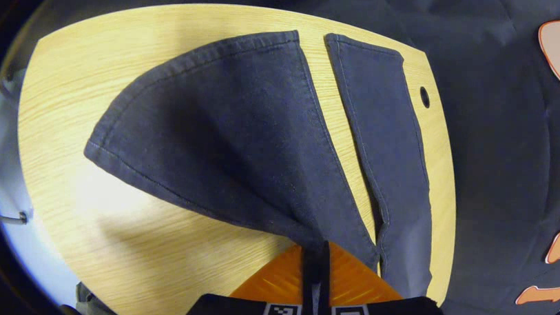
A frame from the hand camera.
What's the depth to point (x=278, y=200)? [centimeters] Its depth is about 19.4 cm.
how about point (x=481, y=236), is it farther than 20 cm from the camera Yes
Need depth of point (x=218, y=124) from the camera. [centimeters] Close to 17.3 cm.
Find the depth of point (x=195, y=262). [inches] 6.4 in, roughly.
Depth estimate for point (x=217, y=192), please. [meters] Maybe 0.170 m.
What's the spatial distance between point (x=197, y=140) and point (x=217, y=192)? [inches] That's roughly 1.9 in.
